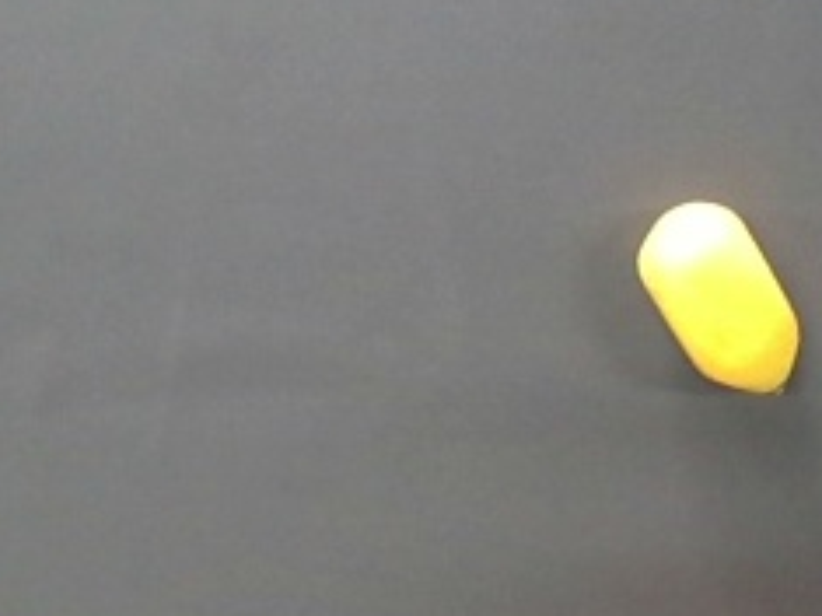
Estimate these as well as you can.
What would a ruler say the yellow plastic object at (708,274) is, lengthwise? Approximately 85 millimeters.
